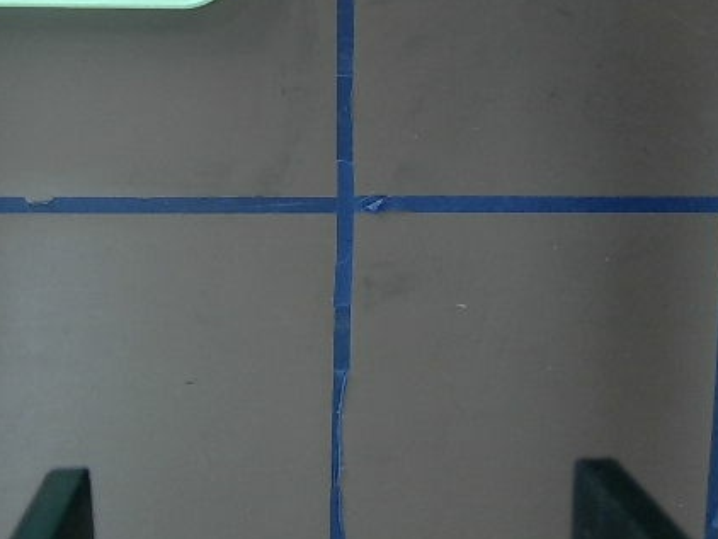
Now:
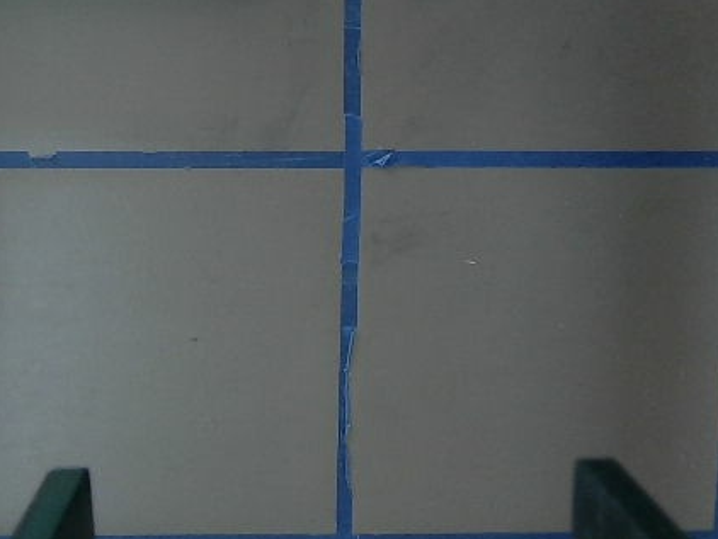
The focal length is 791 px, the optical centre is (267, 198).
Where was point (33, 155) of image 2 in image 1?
[30, 200]
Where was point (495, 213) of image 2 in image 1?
[486, 257]
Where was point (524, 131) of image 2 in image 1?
[514, 177]
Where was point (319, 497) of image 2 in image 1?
[312, 538]
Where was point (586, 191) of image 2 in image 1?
[574, 235]
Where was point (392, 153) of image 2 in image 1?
[384, 199]
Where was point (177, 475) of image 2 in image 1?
[172, 516]
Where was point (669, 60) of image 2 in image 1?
[654, 107]
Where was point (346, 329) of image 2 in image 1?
[339, 371]
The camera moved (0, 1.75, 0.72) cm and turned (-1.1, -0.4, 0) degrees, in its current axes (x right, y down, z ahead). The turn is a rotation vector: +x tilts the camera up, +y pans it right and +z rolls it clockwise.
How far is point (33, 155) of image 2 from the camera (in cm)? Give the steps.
Same point in image 1: (30, 200)
Lens distortion: small
Without the rotation = (30, 200) rotated by (1.1, 0.4, 0) degrees = (36, 185)
Parallax in y = 185 - 155 = 30 px
Pixels from centre = 185 - 198 = -13 px
Depth = (focal length * move down - pixels from centre * move ahead) / parallax = (791 * 1.75 - (-13) * 0.72) / 30 = (1384.25 - (-9.36)) / 30 = 1393.61 / 30 = 46.5 cm
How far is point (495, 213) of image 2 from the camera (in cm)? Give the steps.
Same point in image 1: (486, 257)
Lens distortion: small
Without the rotation = (486, 257) rotated by (1.1, 0.4, 0) degrees = (492, 242)
Parallax in y = 242 - 213 = 29 px
Pixels from centre = 242 - 198 = 44 px
Depth = (focal length * move down - pixels from centre * move ahead) / parallax = (791 * 1.75 - 44 * 0.72) / 29 = (1384.25 - 31.68) / 29 = 1352.57 / 29 = 46.6 cm
